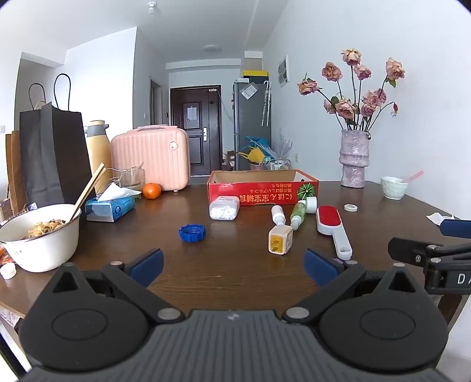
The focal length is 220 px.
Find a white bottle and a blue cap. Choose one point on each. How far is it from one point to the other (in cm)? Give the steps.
White bottle: pixel (277, 213), depth ≈ 49.7 cm
Blue cap: pixel (192, 232), depth ≈ 43.6 cm
Difference across the image ≈ 18.7 cm
Depth difference = 49.7 − 43.6 = 6.1 cm
Distance = √(difference across the image² + depth difference²) = √(18.7² + 6.1²) = 19.7 cm
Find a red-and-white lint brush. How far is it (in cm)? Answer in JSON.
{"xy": [332, 229], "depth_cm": 41.0}
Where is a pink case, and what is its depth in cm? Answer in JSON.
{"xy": [151, 157], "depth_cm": 74.9}
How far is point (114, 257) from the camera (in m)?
0.356
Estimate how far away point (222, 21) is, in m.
2.441
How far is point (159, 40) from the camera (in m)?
2.892
